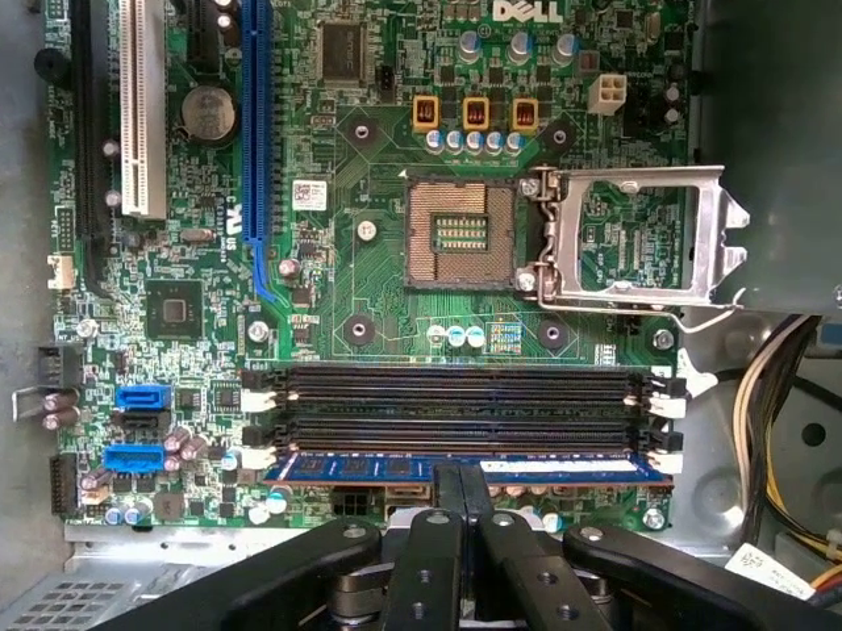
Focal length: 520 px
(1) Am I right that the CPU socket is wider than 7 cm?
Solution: No.
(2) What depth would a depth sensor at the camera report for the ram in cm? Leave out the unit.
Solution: 18.6
